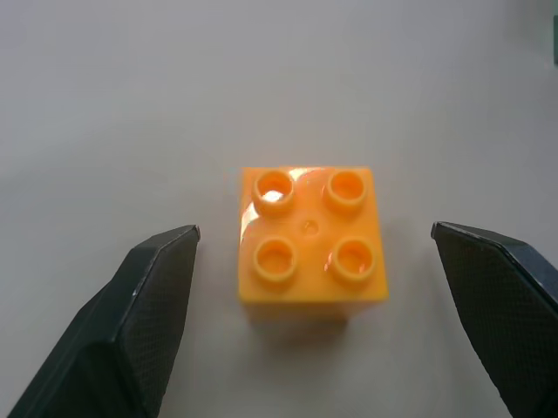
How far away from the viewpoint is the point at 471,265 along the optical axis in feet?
0.266

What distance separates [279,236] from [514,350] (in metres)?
0.052

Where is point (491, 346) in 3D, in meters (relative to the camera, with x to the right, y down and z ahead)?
(0.046, 0.030, 0.074)

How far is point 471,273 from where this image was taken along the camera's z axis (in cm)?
8.1

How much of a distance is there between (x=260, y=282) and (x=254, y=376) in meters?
0.031

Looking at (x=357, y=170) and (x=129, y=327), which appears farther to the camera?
(x=357, y=170)

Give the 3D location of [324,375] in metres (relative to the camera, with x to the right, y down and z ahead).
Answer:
(0.012, 0.044, 0.090)

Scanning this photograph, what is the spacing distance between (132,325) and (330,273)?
4.1cm

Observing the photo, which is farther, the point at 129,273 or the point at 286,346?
the point at 286,346

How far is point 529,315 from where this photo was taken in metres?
0.063

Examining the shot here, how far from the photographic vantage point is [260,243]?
0.078 meters

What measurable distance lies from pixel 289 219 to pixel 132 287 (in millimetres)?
37

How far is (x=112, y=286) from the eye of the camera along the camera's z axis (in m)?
0.064

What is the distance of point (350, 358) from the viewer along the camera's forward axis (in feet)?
0.299

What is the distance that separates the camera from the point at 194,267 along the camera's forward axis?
0.097 m

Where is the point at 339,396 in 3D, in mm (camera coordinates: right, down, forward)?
(16, 49, 89)

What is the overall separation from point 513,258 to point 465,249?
1.5cm

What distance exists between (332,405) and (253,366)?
23 millimetres

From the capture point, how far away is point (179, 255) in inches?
3.41

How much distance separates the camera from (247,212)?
8.3 centimetres

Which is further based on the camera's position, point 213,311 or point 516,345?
point 213,311
